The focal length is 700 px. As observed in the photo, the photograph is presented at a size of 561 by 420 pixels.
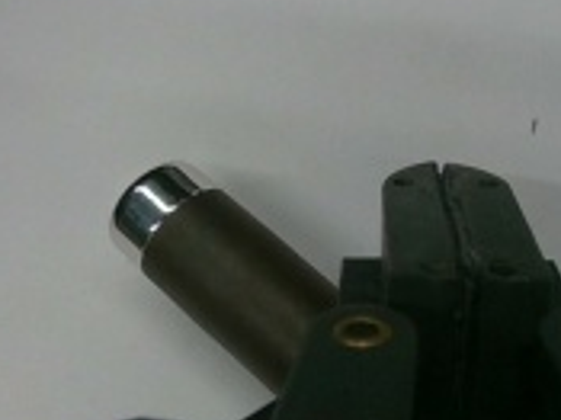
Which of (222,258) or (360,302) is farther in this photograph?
(222,258)

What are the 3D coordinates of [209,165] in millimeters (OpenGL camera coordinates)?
(-13, 9, -141)

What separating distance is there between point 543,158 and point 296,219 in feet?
0.156

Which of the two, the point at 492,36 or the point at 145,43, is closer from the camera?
the point at 492,36

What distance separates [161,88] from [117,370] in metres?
0.058

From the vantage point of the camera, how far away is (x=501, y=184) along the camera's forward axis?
89mm

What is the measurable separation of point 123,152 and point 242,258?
50 mm

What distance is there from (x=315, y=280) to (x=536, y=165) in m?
0.050

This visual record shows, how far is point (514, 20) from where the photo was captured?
13.6 cm

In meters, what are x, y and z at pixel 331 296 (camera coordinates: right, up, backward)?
(0.007, -0.012, -0.095)

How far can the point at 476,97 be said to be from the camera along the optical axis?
0.433 feet

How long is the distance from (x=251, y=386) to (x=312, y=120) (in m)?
0.052

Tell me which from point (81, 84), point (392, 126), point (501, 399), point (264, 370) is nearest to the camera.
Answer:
point (501, 399)

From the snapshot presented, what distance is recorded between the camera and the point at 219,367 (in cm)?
12.6

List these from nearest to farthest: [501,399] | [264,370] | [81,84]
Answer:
[501,399], [264,370], [81,84]

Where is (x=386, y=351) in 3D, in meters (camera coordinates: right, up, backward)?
(0.010, -0.014, -0.067)

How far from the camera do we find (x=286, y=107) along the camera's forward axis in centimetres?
14.2

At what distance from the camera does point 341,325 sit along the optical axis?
0.072 m

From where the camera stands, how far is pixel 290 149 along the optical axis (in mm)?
138

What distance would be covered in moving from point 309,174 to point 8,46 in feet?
0.260

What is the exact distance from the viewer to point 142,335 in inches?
5.18

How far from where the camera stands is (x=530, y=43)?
0.437 ft

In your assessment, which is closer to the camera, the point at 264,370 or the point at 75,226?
the point at 264,370
